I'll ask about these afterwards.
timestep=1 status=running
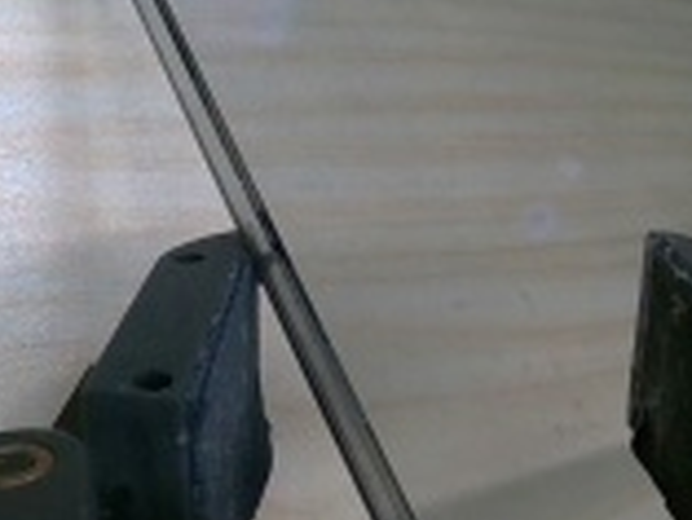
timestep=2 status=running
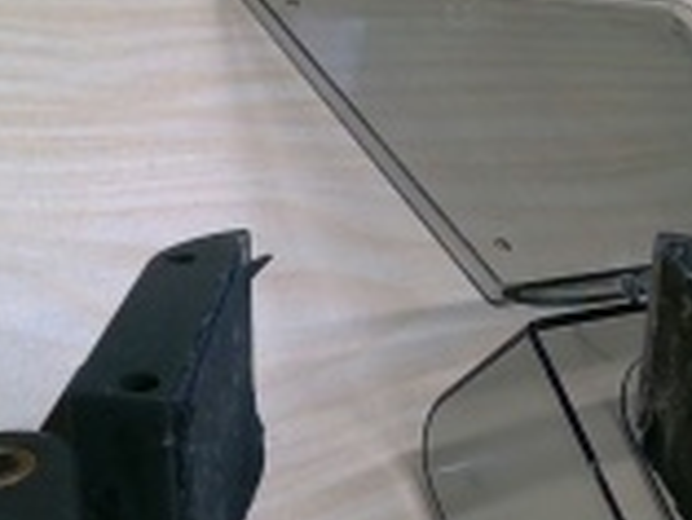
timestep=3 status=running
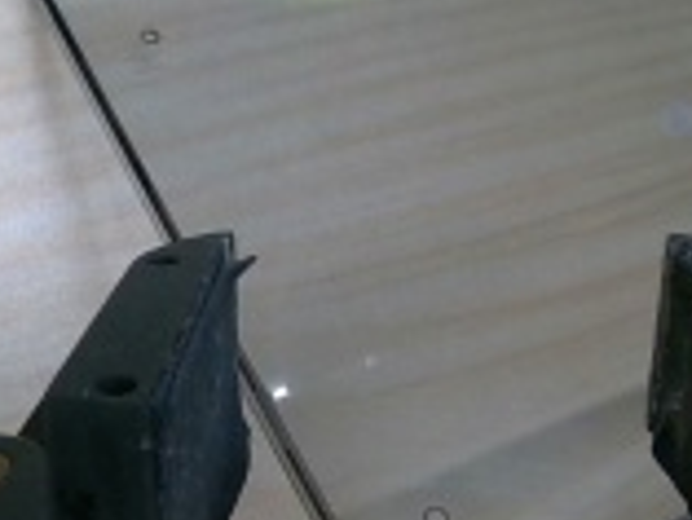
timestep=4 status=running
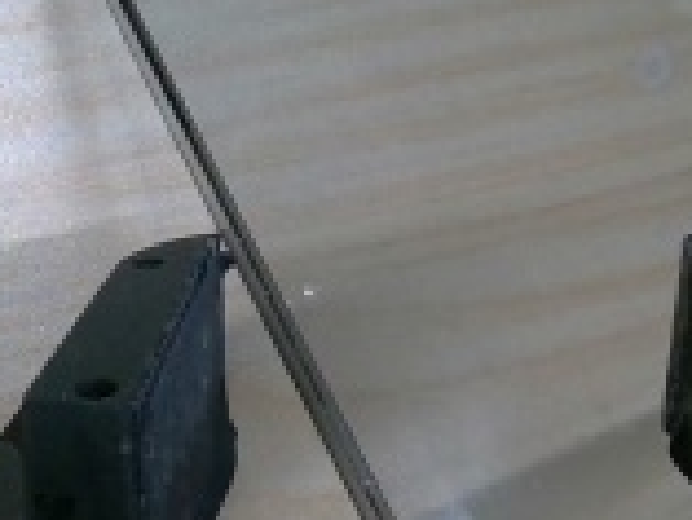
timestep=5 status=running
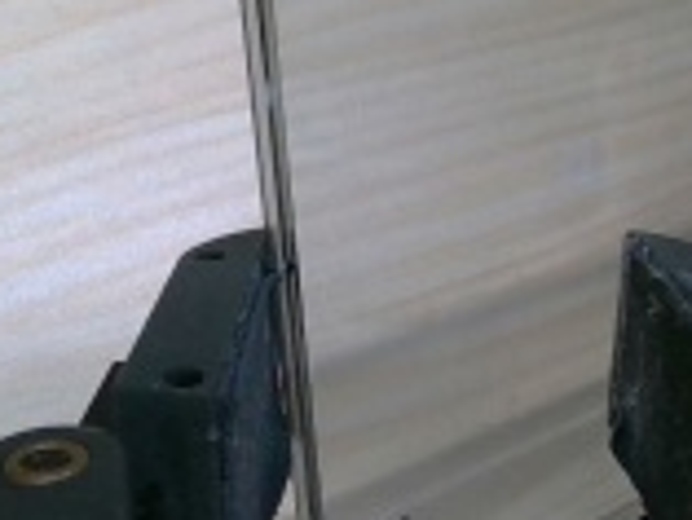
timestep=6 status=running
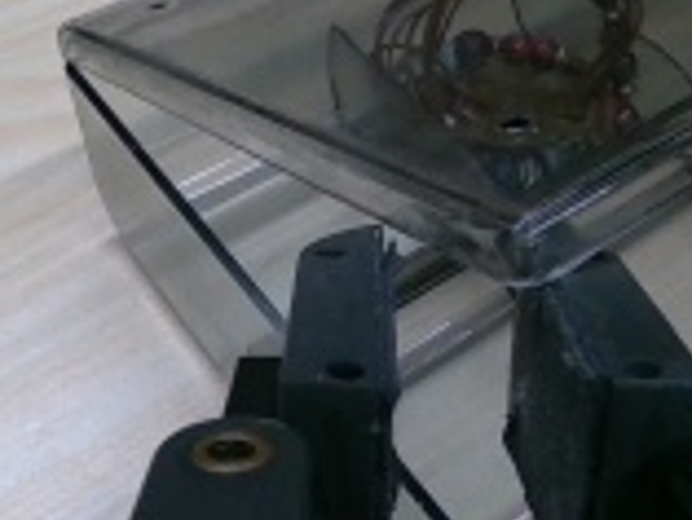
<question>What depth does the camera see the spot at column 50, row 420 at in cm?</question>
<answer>18.6</answer>
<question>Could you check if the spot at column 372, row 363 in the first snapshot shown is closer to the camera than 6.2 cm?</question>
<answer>No.</answer>
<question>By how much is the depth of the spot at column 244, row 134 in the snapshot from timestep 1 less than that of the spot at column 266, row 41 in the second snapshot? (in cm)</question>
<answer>10.2</answer>
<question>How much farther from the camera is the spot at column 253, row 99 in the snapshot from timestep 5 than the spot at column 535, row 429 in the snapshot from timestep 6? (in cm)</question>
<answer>10.6</answer>
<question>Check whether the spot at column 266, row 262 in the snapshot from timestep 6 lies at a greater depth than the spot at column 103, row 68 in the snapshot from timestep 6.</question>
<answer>Yes.</answer>
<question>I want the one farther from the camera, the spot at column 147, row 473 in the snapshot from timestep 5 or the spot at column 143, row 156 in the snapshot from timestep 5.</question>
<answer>spot at column 143, row 156 in the snapshot from timestep 5</answer>
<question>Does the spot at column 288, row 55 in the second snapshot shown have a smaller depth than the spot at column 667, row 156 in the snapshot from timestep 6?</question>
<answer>No.</answer>
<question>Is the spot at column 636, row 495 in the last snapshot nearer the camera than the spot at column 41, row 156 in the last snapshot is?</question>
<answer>Yes.</answer>
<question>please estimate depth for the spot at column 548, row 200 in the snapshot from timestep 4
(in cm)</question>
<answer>15.1</answer>
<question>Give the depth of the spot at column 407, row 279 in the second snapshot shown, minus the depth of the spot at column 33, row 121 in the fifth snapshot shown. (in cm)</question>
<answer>3.4</answer>
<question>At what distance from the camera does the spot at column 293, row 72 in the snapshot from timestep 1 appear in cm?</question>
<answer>14.0</answer>
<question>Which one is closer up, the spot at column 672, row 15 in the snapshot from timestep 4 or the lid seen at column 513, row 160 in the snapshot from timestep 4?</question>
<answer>lid seen at column 513, row 160 in the snapshot from timestep 4</answer>
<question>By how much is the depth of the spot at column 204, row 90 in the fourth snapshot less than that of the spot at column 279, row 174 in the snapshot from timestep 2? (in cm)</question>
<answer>8.4</answer>
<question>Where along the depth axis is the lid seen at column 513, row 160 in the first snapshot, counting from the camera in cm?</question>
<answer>16.3</answer>
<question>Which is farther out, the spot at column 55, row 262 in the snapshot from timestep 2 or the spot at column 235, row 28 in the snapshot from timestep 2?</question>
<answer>spot at column 235, row 28 in the snapshot from timestep 2</answer>
